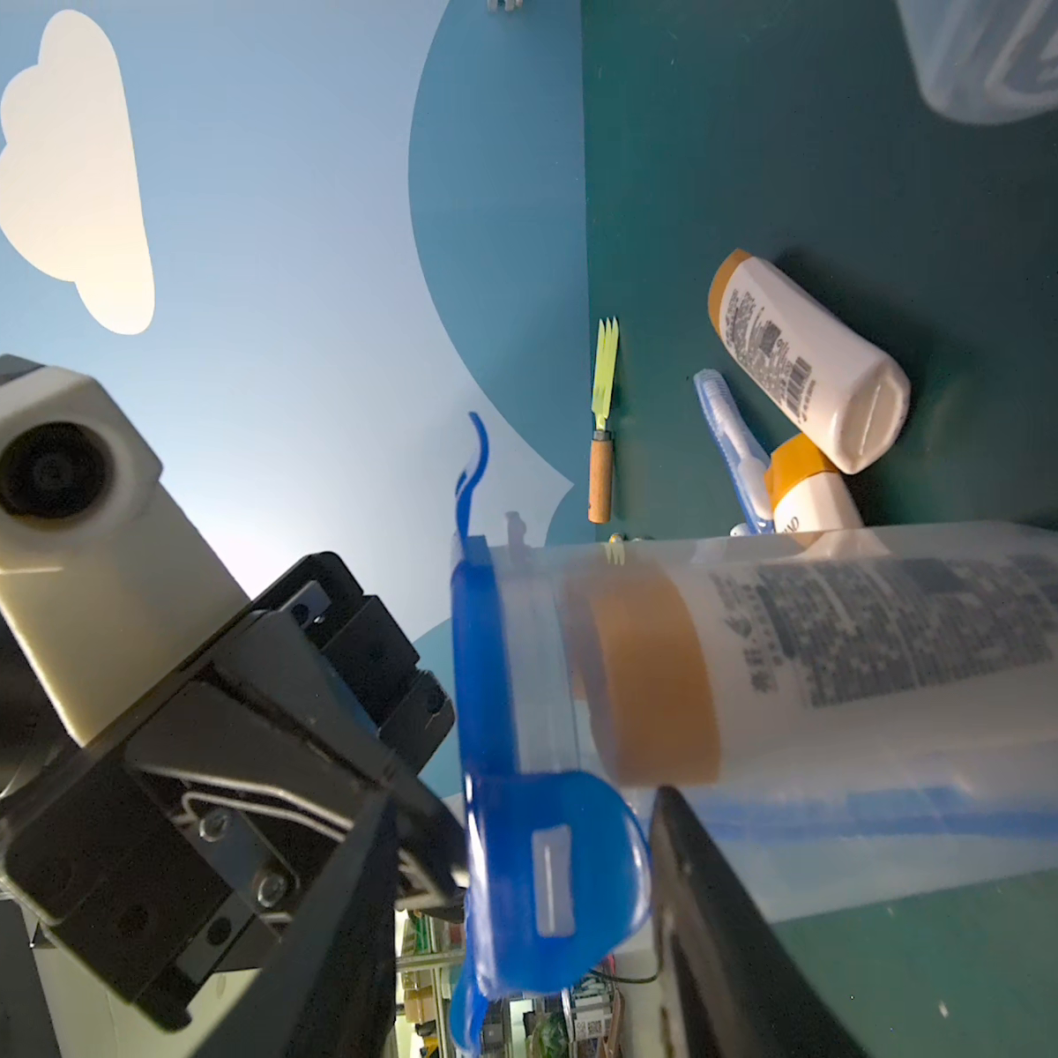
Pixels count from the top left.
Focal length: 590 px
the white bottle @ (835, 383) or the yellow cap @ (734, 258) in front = white bottle
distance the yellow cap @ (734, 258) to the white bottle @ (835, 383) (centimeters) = 9
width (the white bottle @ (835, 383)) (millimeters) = 34
